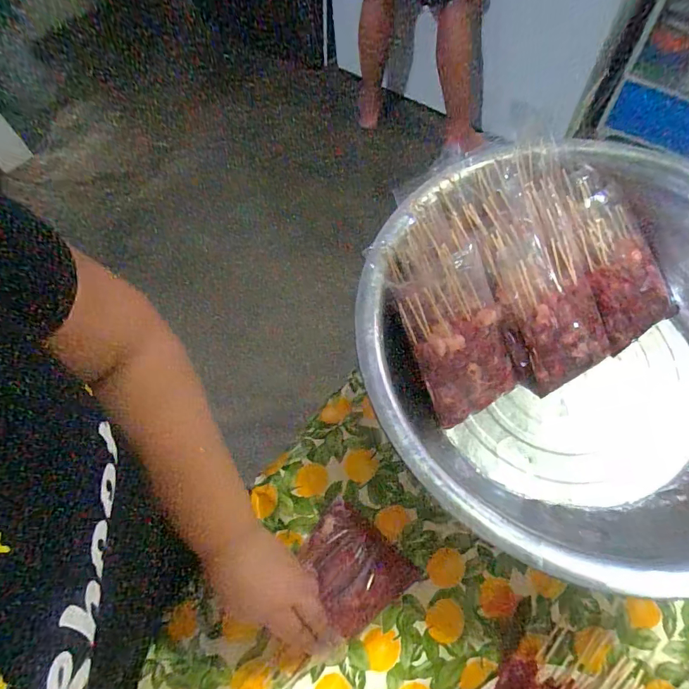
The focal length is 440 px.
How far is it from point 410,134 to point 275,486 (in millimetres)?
473

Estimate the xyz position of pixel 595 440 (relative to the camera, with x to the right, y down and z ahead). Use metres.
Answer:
(0.368, 0.139, 0.600)

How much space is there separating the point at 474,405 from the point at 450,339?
117 millimetres

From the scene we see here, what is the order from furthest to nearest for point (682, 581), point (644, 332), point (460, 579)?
1. point (644, 332)
2. point (460, 579)
3. point (682, 581)

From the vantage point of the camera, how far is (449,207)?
626 mm

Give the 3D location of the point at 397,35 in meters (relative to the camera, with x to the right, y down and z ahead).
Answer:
(0.042, -0.233, 0.340)

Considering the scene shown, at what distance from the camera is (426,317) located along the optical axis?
0.60m

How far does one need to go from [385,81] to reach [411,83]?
0.04 m

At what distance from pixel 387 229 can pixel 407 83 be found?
0.18 m

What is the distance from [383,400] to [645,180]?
1.662 feet

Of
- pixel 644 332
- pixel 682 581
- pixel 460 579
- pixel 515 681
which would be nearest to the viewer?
pixel 682 581

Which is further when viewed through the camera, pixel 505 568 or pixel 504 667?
pixel 505 568

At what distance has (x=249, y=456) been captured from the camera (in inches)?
24.34

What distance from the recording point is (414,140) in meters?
0.52

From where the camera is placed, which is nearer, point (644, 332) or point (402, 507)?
point (402, 507)

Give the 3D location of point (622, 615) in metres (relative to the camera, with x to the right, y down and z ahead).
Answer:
(0.351, 0.341, 0.503)

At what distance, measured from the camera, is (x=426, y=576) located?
544mm

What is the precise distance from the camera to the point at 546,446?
0.61 metres

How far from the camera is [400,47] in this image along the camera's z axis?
1.187 ft

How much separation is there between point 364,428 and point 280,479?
13.4 centimetres

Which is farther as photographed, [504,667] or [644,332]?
[644,332]

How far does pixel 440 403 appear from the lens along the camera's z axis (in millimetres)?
607

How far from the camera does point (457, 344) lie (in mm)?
580
